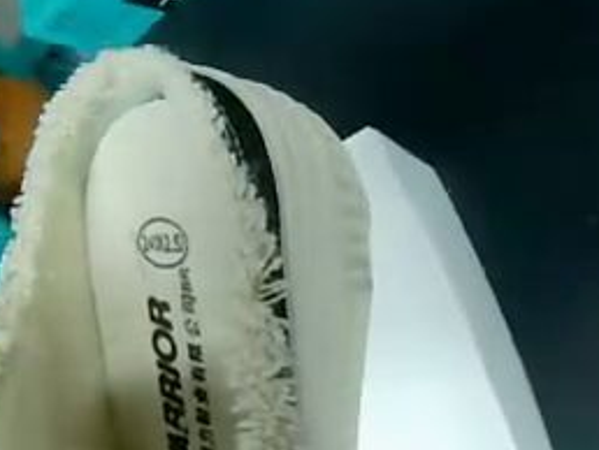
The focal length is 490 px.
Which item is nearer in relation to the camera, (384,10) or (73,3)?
(384,10)

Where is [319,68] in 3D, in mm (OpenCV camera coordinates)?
(19, -162, 485)

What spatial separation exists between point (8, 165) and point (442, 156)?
1.604 meters

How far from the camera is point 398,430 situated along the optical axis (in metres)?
0.408

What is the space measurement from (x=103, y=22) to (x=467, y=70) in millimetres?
444

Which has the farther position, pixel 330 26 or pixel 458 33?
pixel 330 26

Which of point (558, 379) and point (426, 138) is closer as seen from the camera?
point (558, 379)

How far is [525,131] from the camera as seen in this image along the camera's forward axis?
379 mm

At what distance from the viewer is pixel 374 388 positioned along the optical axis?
0.421 meters

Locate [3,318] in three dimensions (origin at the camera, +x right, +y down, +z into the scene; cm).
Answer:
(-6.9, 1.8, 9.8)

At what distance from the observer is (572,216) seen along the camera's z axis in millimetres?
354

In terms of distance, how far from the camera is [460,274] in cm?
29.6

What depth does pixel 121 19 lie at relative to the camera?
580mm

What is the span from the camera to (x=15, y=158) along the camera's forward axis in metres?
1.526

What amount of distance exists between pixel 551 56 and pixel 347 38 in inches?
7.71

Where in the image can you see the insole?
[163,365]

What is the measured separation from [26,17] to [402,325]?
581 mm

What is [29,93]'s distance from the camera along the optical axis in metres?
1.641
